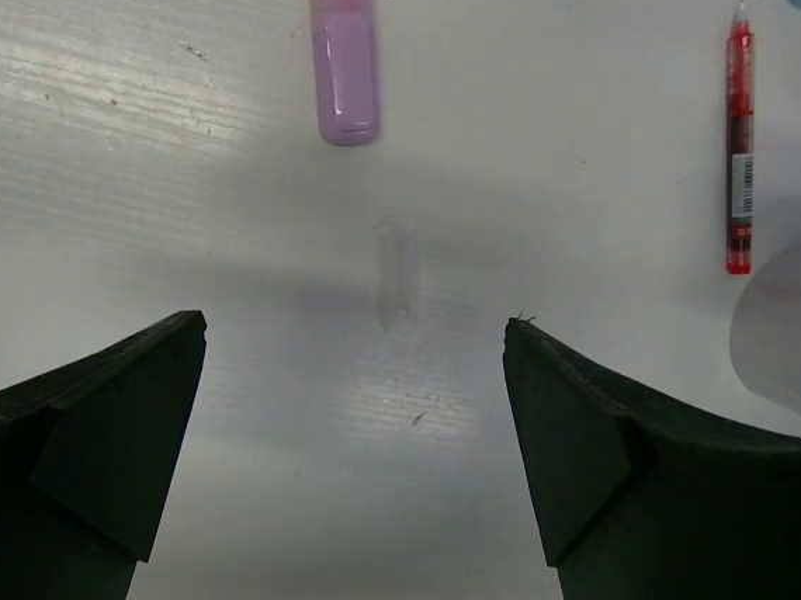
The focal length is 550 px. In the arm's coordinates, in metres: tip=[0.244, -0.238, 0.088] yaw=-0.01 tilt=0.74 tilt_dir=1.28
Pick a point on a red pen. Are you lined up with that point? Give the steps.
Red pen: pixel (739, 228)
Spot straight below the gripper: (310, 275)
Offset right in the picture ≈ 0.202 m
Offset up in the picture ≈ 0.017 m
Picture right, in the arm's axes = (cos(yaw), sin(yaw)) = (cos(-0.01), sin(-0.01)) = (1.000, -0.010)
Picture up, in the arm's axes = (-sin(yaw), cos(yaw)) = (0.010, 1.000)
Move = offset right × picture right + offset up × picture up = 0.202 × (1.000, -0.010) + 0.017 × (0.010, 1.000) = (0.202, 0.015) m
Target = tip + move = (0.244, -0.238) + (0.202, 0.015) = (0.446, -0.223) m
Length of the move = √(0.202² + 0.015²) = 0.203 m
Lined up (within 0.02 m)? 0.203 ≥ 0.02, so no
